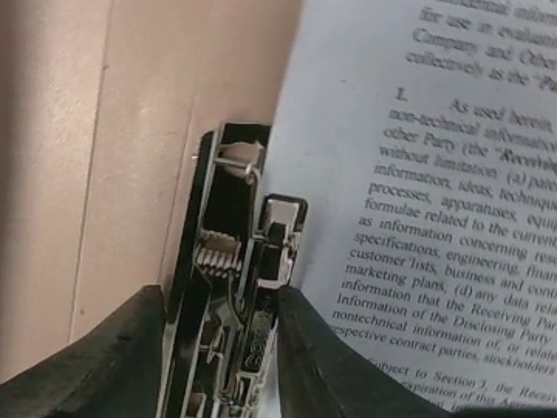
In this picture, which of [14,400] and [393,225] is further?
[393,225]

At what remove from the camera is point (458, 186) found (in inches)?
5.66

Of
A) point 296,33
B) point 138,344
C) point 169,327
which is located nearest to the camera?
point 138,344

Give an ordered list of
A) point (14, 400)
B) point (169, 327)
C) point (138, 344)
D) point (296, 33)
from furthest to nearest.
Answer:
point (169, 327), point (296, 33), point (138, 344), point (14, 400)

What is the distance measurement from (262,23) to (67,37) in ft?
0.139

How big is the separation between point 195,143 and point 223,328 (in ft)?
0.155

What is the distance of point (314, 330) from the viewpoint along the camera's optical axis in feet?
0.366

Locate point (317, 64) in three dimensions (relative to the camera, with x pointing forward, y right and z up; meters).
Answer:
(0.133, 0.008, 0.031)

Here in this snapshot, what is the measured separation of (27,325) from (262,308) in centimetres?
6.3

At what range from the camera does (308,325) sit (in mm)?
114

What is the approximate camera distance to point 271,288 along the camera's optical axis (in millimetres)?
147

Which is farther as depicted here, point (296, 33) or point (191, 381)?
point (191, 381)

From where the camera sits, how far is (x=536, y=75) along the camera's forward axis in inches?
5.32

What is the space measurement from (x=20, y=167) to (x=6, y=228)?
0.054 ft

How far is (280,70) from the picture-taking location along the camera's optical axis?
0.133 meters

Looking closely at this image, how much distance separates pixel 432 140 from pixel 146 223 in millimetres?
69

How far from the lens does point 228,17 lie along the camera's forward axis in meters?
0.130

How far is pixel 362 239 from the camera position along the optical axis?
0.148m

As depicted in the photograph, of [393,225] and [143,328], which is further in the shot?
[393,225]

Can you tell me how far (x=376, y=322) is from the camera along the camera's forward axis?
6.15 inches

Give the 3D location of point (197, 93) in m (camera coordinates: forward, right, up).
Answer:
(0.134, -0.018, 0.025)

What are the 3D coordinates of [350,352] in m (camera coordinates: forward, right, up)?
(0.100, 0.012, -0.024)

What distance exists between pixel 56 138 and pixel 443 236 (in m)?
0.094
